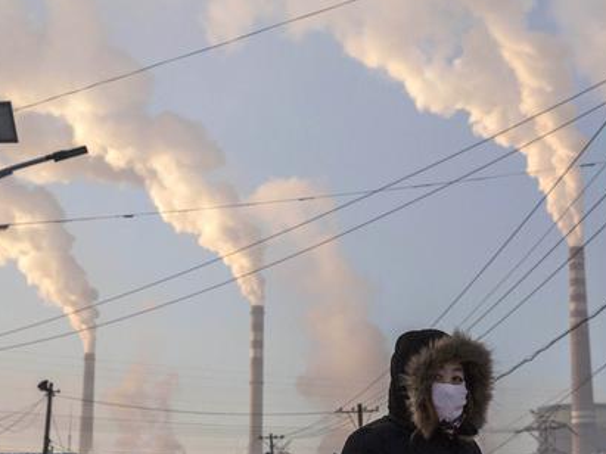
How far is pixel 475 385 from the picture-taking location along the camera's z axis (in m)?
3.33

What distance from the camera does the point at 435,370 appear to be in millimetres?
3213

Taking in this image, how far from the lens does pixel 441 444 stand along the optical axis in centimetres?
326

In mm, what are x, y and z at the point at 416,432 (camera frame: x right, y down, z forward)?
(329, 596, 3198)

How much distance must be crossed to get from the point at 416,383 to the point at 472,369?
9.0 inches

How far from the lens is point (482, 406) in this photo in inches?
132

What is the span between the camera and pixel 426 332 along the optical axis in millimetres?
3347

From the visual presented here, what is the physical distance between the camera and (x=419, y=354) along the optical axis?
3.22m

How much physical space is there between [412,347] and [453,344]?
0.44ft

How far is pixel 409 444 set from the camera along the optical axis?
3182mm

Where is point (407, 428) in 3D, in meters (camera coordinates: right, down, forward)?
(0.31, 0.59, 3.23)

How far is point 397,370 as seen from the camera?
129 inches

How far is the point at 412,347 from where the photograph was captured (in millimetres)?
3305

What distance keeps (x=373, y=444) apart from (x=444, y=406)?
0.24m

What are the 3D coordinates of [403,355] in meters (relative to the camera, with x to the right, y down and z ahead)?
(0.30, 0.38, 3.29)
